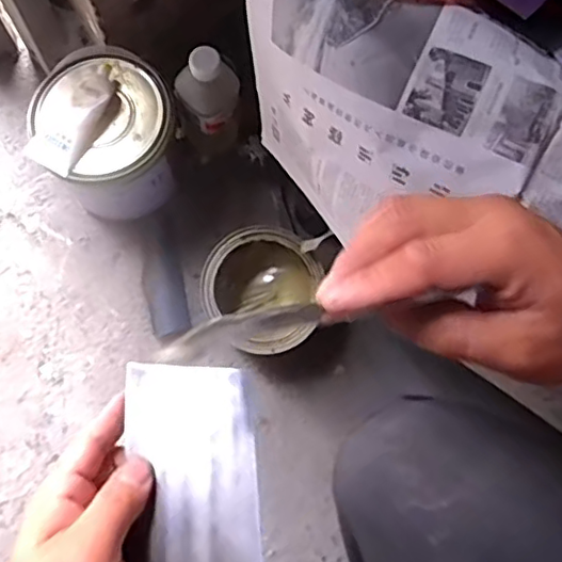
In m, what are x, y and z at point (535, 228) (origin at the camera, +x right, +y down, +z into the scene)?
(0.103, -0.024, 0.266)

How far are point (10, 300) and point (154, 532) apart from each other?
516mm

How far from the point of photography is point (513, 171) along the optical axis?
1.396 ft

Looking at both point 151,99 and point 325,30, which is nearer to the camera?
point 325,30

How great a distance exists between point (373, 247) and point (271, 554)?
57.8 centimetres

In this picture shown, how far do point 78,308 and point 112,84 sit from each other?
28.6 cm

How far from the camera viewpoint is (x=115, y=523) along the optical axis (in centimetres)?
32.3

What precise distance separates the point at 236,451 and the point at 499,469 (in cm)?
21.5

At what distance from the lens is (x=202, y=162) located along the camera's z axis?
81.5 cm

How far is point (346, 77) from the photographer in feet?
1.45

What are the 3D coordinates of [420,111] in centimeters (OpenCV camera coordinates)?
(9.6, -11.9, 43.2)

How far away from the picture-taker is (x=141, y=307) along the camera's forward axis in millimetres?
781

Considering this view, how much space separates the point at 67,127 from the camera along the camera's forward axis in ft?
2.07

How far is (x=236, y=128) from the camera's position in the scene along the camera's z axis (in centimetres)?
80.3

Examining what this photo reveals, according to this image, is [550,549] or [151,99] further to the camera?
[151,99]

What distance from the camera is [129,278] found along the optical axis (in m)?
0.79

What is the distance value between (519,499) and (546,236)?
10.19 inches

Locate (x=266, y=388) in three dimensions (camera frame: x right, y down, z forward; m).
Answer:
(-0.020, 0.119, 0.783)

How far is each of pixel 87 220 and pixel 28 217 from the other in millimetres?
80

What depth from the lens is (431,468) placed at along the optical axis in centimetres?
48.3
